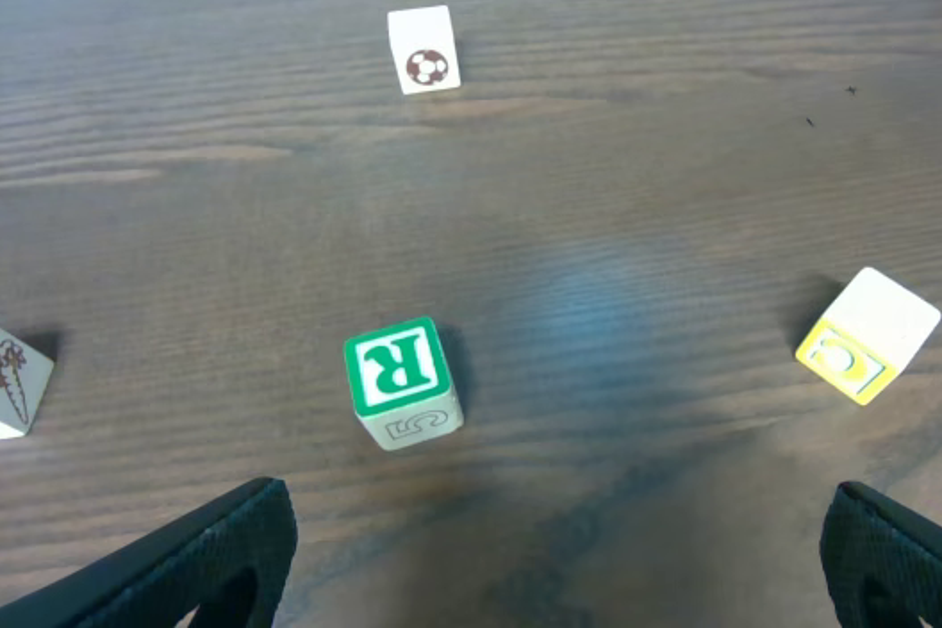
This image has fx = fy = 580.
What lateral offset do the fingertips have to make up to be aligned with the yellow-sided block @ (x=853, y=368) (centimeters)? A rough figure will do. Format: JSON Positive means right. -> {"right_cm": 10}
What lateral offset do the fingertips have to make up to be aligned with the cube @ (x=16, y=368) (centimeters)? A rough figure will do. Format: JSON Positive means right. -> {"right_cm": -19}
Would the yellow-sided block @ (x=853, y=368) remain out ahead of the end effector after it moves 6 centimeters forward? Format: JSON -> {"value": true}
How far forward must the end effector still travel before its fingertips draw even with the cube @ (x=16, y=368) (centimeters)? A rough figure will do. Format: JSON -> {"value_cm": 10}
